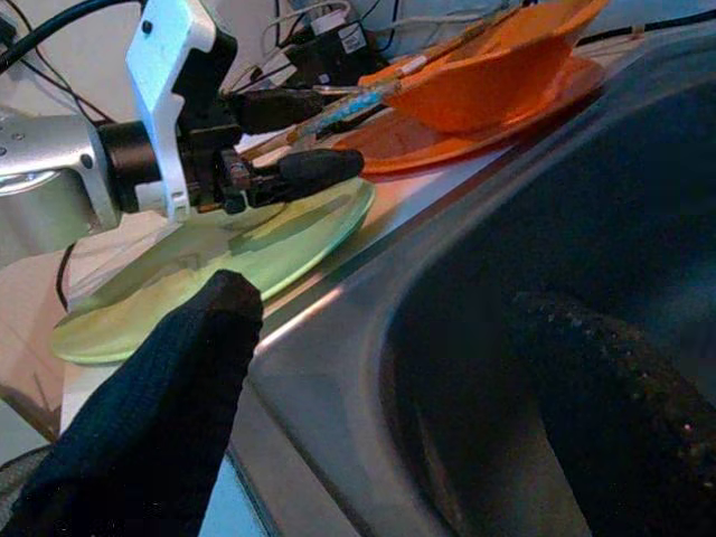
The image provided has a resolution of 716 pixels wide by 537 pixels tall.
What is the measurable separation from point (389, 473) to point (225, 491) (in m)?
0.058

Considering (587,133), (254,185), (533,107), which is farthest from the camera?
(533,107)

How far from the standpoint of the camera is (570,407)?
0.078 meters

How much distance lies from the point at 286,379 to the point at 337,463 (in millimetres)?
53

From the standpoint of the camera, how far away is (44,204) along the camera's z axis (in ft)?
0.650

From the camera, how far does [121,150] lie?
214 millimetres

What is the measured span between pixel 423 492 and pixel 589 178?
9.61 inches

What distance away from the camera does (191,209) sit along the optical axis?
232 mm

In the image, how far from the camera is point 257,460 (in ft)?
0.489

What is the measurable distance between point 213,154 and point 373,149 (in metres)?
0.193

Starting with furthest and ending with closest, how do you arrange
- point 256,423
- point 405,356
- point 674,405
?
point 405,356, point 256,423, point 674,405

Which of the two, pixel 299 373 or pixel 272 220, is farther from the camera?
pixel 272 220

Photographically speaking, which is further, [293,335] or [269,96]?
[269,96]

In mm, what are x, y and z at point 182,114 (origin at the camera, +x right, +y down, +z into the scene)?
(-84, -71, 210)

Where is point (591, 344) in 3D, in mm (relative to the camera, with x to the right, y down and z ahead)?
(37, 12, 71)

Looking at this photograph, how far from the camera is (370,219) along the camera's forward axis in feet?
0.939

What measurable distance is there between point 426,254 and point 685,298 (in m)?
0.239

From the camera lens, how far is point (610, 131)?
0.961 feet

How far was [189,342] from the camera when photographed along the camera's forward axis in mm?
70

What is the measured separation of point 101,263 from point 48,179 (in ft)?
1.069

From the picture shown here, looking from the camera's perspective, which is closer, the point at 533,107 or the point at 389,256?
the point at 389,256

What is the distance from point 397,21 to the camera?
2.055 ft

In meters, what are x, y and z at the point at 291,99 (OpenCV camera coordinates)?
(-0.042, -0.101, 0.270)
